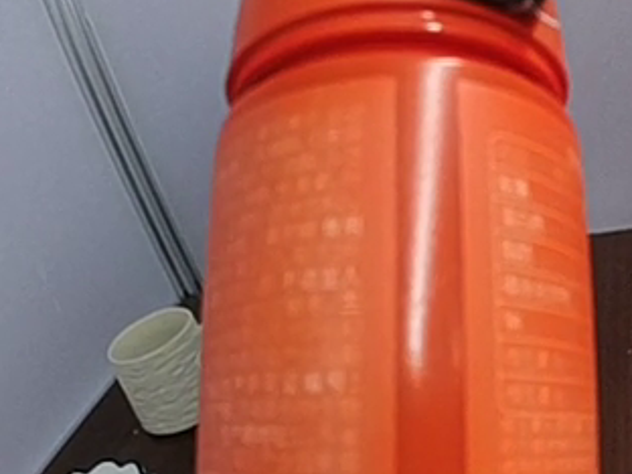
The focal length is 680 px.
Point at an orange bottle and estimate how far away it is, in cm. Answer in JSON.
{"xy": [400, 452], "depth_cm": 6.5}
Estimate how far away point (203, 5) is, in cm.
72.3
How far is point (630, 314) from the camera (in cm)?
55.1
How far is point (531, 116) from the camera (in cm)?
7.8
